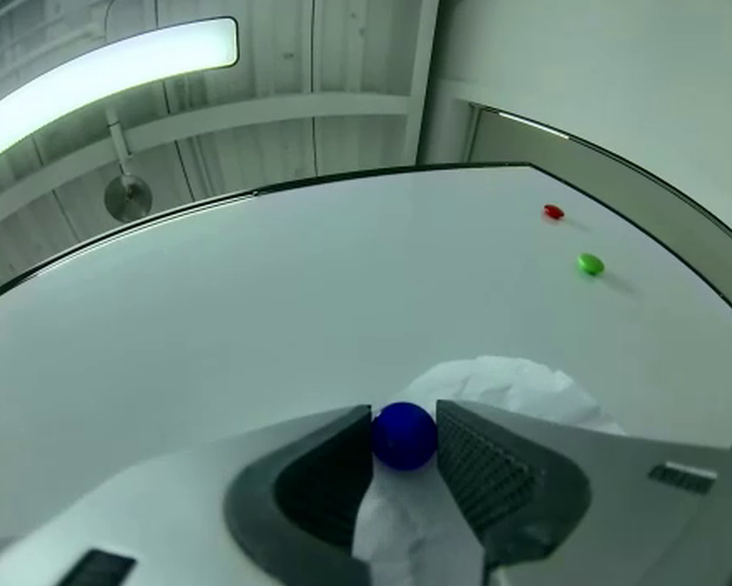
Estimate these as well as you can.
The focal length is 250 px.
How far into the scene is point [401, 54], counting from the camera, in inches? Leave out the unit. 44.8
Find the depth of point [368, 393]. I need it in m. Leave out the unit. 0.126
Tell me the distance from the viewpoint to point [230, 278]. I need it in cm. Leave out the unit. 18.7
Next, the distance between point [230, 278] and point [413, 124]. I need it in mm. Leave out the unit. 1626
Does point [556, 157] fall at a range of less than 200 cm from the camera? yes
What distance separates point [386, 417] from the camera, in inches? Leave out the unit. 4.3
